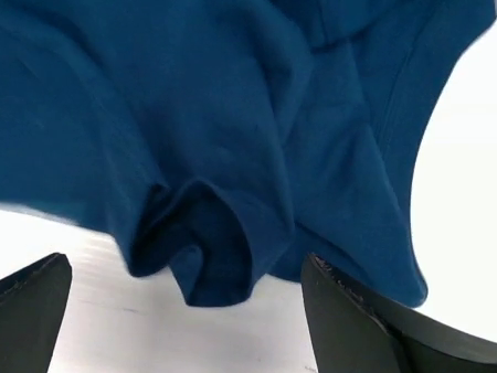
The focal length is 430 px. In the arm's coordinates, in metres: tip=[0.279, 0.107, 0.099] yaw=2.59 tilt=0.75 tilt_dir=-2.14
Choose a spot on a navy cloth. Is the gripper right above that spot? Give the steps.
Navy cloth: pixel (203, 236)
Going straight down, the gripper lands at: (188, 228)
Error right in the picture ≈ 0.008 m
Error up in the picture ≈ -0.005 m
Picture right, in the arm's axes = (cos(yaw), sin(yaw)) = (cos(2.59), sin(2.59)) = (-0.852, 0.524)
Picture up, in the arm's axes = (-sin(yaw), cos(yaw)) = (-0.524, -0.852)
Move = error right × picture right + error up × picture up = 0.008 × (-0.852, 0.524) + (-0.005) × (-0.524, -0.852) = (-0.004, 0.008) m
Target = tip + move = (0.279, 0.107) + (-0.004, 0.008) = (0.275, 0.115) m
Length of the move = √((-0.004)² + 0.008²) = 0.009 m
Lined up (within 0.02 m)? 0.009 < 0.02, so yes
